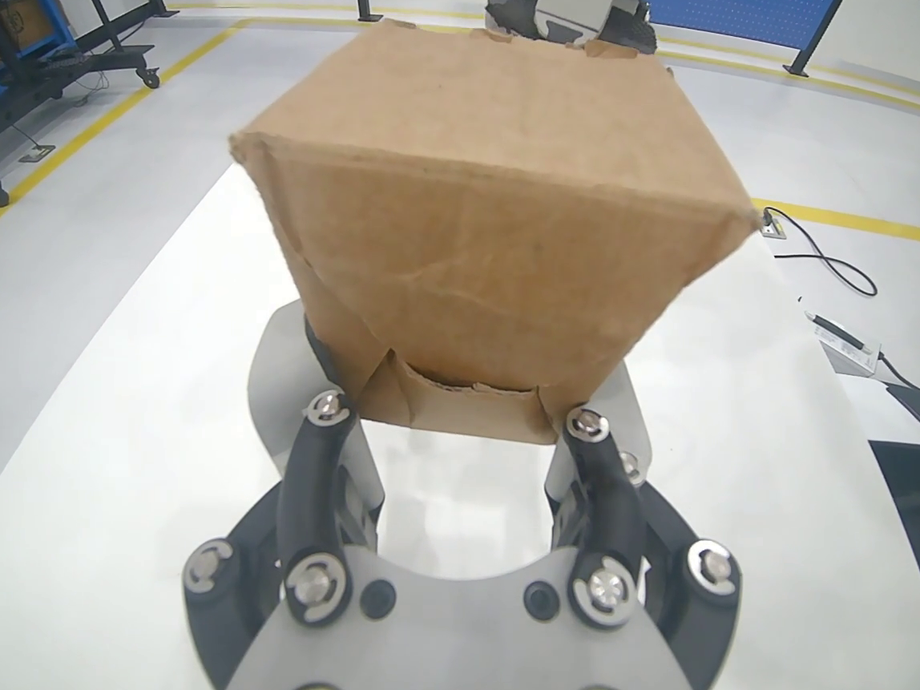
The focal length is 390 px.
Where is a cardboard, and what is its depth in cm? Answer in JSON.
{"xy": [489, 212], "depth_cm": 5.8}
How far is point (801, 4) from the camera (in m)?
2.17
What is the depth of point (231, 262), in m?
0.33
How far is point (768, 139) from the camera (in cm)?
180.1
